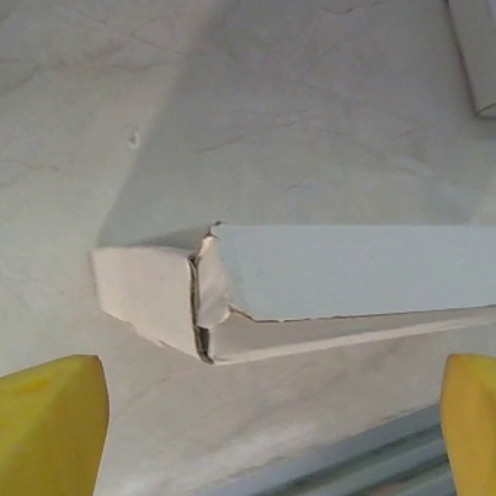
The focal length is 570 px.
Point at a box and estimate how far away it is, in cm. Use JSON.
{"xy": [266, 291], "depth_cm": 13.7}
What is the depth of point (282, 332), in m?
0.137
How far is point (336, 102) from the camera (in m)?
0.331
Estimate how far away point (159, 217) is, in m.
0.271
